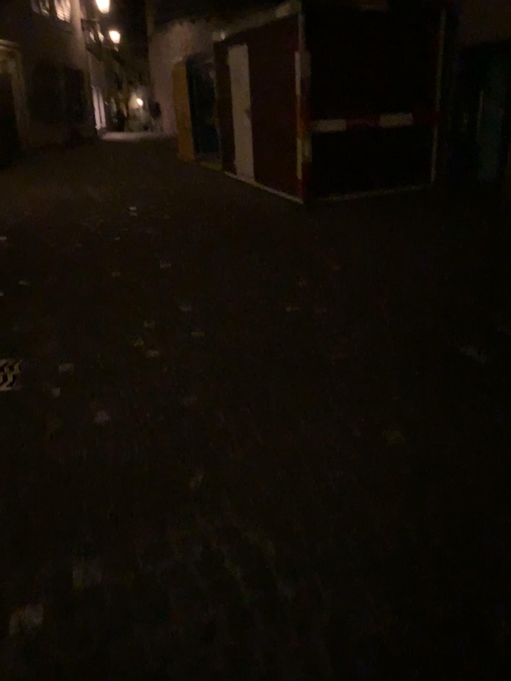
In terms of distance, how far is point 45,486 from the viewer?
2.24m

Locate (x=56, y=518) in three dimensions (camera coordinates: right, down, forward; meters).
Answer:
(-0.72, 0.67, 2.06)

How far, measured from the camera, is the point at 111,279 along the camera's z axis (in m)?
4.88

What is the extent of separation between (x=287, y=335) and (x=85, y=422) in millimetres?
1350

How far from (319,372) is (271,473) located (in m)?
0.89

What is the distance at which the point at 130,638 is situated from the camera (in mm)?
1578

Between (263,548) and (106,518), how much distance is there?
59 cm

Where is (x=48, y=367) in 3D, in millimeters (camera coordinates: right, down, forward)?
(-1204, 199, 3311)

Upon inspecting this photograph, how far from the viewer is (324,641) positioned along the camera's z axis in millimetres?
1549

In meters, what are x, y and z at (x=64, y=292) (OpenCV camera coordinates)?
(-1.56, -0.33, 4.65)

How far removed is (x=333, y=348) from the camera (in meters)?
3.27

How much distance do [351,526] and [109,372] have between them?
175 centimetres

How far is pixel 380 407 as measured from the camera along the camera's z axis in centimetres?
264

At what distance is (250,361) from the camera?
318cm

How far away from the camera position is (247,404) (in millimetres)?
2748

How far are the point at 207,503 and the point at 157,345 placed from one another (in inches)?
61.3

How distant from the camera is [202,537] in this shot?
1.92 meters
